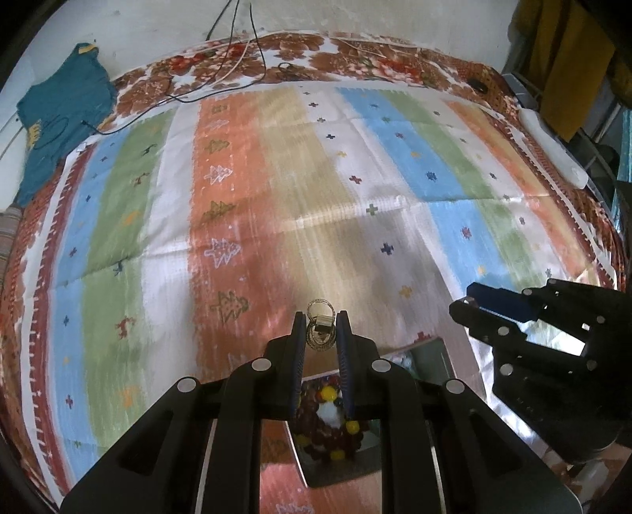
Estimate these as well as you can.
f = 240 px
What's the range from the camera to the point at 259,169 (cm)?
32.5 centimeters

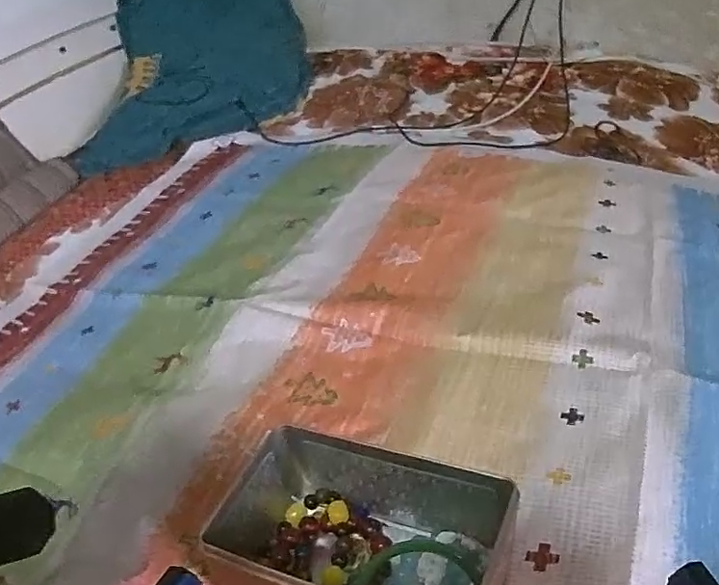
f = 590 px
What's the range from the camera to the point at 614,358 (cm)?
41.7 centimeters

